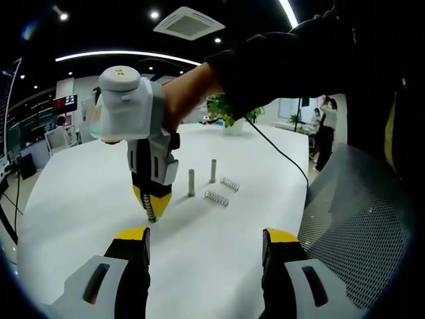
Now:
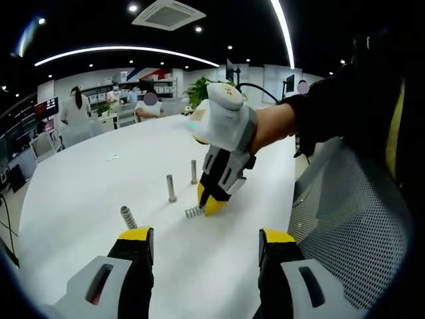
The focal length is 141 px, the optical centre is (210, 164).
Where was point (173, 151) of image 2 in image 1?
[192, 154]
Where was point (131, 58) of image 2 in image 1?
[151, 65]
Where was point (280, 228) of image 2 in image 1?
[293, 226]
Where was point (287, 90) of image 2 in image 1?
[303, 105]
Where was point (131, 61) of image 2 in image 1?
[150, 67]
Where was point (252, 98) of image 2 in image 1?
[268, 113]
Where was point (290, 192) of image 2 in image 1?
[302, 195]
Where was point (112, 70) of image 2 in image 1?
hidden
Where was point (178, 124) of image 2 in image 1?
[196, 131]
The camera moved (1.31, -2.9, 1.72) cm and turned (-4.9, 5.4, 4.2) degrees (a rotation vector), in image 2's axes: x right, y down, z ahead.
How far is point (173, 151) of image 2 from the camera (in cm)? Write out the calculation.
In image 1: (192, 154)
Lens distortion: small
With the camera's turn undone = (192, 154) rotated by (4.9, -5.4, -4.2) degrees = (177, 143)
Shift in y = 143 - 151 = -8 px, too small to triangulate
Depth ≈ 50.3 cm
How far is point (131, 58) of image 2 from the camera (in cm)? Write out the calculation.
In image 1: (151, 65)
Lens distortion: too large to triangulate
Depth ≈ 365.8 cm
